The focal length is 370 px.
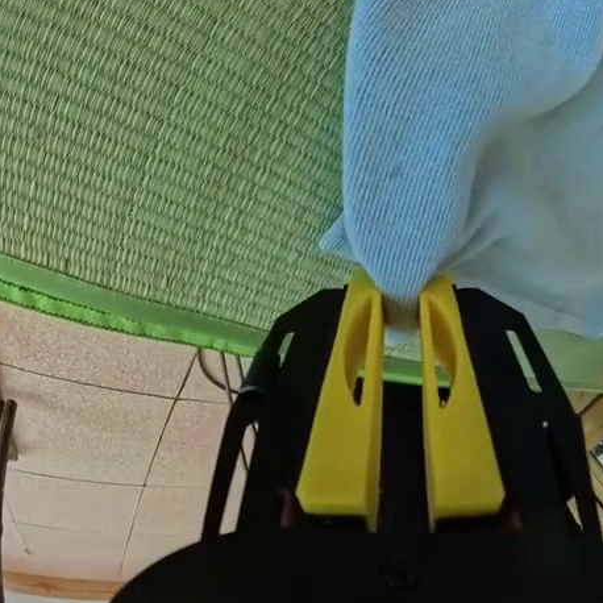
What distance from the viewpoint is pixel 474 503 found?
57mm

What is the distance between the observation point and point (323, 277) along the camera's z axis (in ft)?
0.783

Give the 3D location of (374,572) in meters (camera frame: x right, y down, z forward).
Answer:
(0.009, 0.041, 0.047)

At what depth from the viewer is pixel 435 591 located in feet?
0.140

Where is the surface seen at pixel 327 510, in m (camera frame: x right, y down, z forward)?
(0.003, 0.038, 0.062)

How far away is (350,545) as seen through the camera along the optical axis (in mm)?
52

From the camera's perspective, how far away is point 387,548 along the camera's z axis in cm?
5.0

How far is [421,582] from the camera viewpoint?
0.145 feet

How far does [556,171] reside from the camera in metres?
0.196

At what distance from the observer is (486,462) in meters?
0.062

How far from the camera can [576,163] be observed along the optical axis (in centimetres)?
19.6
